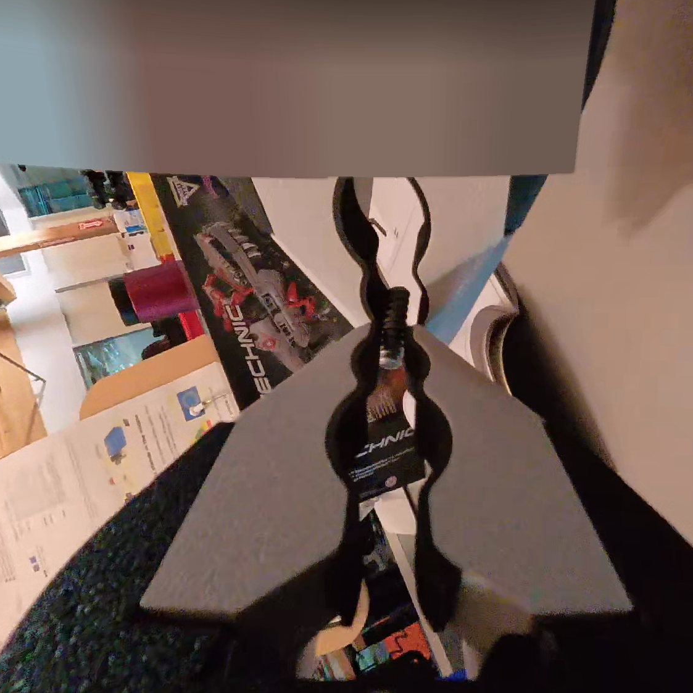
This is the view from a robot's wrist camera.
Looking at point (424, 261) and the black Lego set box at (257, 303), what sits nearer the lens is point (424, 261).
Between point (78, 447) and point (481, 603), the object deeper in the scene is point (78, 447).
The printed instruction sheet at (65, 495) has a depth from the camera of 0.558 metres.
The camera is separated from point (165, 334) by 2.968 metres.
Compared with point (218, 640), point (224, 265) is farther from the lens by 0.354 metres.
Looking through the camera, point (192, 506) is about 0.080 metres away.
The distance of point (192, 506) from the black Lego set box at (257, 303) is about 0.337 metres.
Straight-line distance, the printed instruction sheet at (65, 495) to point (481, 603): 0.602 metres.
